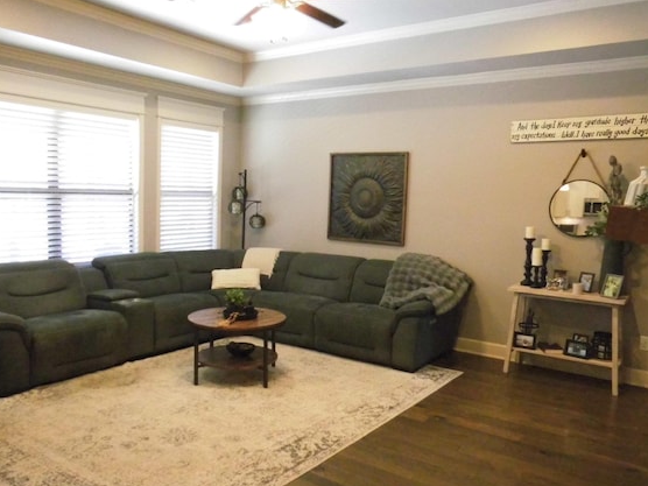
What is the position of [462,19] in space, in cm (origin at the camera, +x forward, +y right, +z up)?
(441, 113, 184)

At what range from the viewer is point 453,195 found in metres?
5.17

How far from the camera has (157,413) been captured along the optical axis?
345 centimetres

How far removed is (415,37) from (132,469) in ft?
13.1

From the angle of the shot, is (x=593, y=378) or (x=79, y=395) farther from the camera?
(x=593, y=378)

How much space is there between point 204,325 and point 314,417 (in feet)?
3.52

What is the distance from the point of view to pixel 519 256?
15.9 ft

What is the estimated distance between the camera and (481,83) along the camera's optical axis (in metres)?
4.95

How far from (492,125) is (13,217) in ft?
14.2

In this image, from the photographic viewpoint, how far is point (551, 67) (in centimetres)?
457

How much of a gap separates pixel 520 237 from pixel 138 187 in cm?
379

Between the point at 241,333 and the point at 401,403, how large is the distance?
1.25m

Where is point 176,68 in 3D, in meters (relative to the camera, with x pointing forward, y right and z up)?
(5.10, -1.42, 1.69)

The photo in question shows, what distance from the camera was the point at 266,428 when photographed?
10.8 feet

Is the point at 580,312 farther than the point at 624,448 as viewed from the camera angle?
Yes

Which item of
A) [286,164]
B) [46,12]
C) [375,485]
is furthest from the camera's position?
[286,164]

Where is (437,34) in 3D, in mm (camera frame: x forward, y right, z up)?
(4594, 971, 1786)

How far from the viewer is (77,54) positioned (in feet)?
14.9

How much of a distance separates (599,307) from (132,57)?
4.55m

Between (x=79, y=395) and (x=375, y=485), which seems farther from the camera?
(x=79, y=395)

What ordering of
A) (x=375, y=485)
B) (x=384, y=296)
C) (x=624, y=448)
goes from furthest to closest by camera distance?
(x=384, y=296) → (x=624, y=448) → (x=375, y=485)

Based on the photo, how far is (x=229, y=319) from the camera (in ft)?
13.3

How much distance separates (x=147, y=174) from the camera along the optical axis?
5582 millimetres
